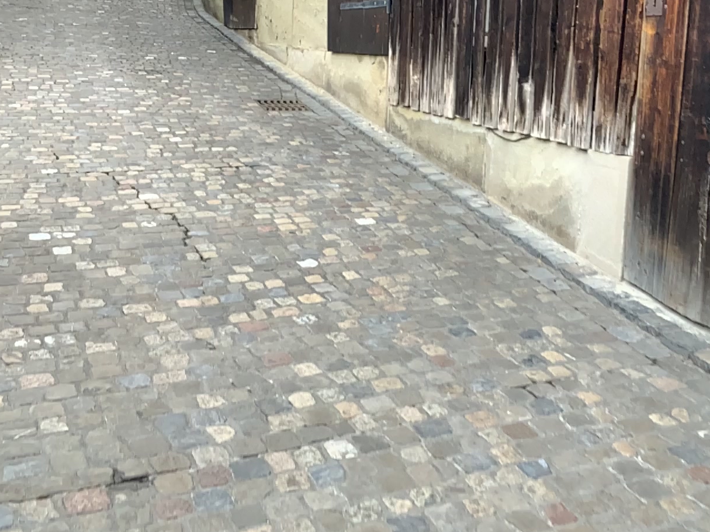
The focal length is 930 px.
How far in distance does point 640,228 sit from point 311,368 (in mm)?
1572

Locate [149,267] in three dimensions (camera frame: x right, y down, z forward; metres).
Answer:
(-0.88, 0.01, 4.01)

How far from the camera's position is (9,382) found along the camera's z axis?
2970mm

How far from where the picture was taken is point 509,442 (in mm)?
2753

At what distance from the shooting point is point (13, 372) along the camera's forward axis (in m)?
3.03

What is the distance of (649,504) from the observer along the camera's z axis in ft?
8.13

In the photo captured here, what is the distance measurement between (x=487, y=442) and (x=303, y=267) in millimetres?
1588

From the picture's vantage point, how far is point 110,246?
4.22m

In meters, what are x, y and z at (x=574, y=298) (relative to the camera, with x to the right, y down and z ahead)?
(0.92, 0.14, 3.92)

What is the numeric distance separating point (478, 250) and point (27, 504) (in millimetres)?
2635

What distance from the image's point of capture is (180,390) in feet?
9.80

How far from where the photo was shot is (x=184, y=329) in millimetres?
3447

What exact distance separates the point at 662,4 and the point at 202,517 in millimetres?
2602

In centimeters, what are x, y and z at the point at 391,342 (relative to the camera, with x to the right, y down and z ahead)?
(13, 28, 342)

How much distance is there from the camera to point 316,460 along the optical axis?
263 cm

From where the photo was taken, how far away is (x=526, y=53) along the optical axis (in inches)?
185
